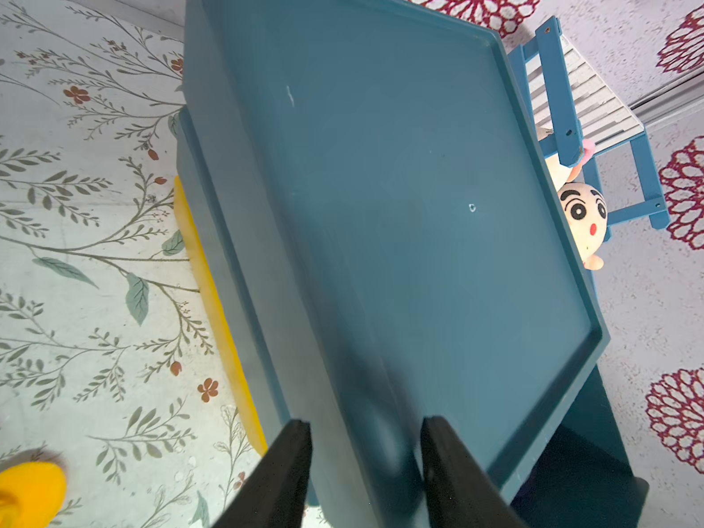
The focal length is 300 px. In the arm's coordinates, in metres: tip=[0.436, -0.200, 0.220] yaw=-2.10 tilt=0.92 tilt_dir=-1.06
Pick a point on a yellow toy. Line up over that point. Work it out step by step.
Yellow toy: pixel (34, 497)
Going straight down, the gripper lands at: (373, 433)
Error right in the image ≈ -0.116 m
Error up in the image ≈ -0.056 m
Image right, in the arm's axes = (cos(yaw), sin(yaw)) = (cos(-2.10), sin(-2.10)) = (-0.505, -0.863)
Image up, in the arm's axes = (-sin(yaw), cos(yaw)) = (0.863, -0.505)
Move = error right * image right + error up * image up = -0.116 * (-0.505, -0.863) + (-0.056) * (0.863, -0.505) = (0.010, 0.128) m
New position = tip + move = (0.436, -0.200) + (0.010, 0.128) = (0.446, -0.072) m
Length of the move = sqrt(0.010^2 + 0.128^2) = 0.128 m
Lined up to begin with (within 0.02 m)? 0.128 >= 0.02, so no
